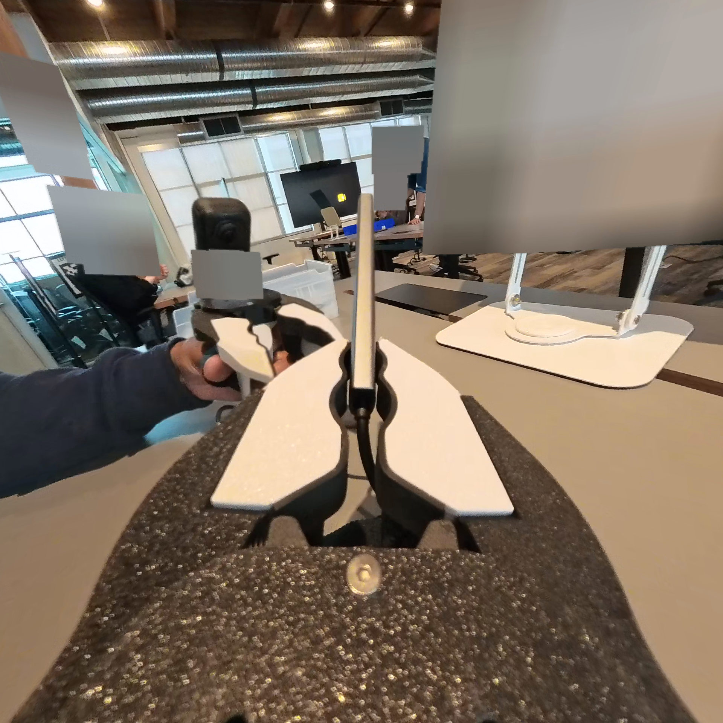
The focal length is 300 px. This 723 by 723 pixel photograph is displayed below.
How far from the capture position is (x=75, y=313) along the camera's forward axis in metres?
4.118

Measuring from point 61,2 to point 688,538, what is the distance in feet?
18.504

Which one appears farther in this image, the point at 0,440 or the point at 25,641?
the point at 0,440

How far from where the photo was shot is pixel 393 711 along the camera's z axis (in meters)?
0.038

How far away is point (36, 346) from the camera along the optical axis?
324.4 centimetres

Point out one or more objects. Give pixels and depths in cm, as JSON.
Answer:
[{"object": "slim grey hub", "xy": [365, 295], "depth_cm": 12.0}]

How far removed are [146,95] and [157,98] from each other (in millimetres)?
118

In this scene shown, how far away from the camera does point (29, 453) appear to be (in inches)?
10.80

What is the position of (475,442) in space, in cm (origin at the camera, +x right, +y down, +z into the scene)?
(3.0, 2.1, 8.0)

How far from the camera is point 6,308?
304.3cm

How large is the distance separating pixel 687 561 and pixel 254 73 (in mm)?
5678

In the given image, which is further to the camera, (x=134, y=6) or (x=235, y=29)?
(x=235, y=29)

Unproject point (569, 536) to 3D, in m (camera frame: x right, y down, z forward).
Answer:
(0.041, 0.035, 0.060)

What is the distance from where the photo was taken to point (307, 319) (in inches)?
10.07

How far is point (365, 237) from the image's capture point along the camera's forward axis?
0.471 ft

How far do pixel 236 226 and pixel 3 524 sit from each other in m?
0.340

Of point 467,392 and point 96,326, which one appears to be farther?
point 96,326

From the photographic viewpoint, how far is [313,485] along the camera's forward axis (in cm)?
6.8
